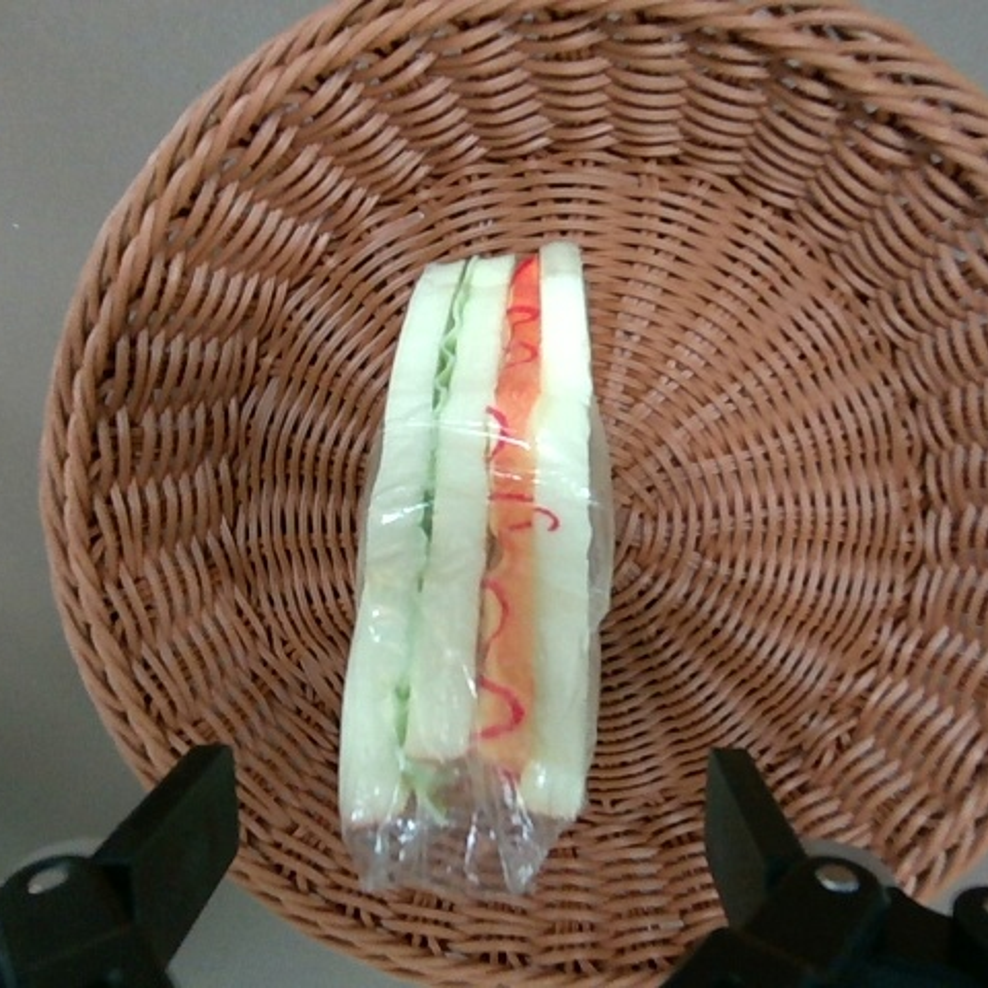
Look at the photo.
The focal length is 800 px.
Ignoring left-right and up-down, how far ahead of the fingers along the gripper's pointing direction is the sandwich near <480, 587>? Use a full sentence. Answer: Looking down the gripper's axis, the fingertips are behind the sandwich near <480, 587> by 0.3 in.
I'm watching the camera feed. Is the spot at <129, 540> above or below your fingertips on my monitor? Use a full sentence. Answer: In the image, the spot at <129, 540> is above the fingertips.
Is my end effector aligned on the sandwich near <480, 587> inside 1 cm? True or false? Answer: false
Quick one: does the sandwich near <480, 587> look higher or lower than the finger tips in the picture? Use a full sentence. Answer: In the picture, the sandwich near <480, 587> appears higher than the finger tips.
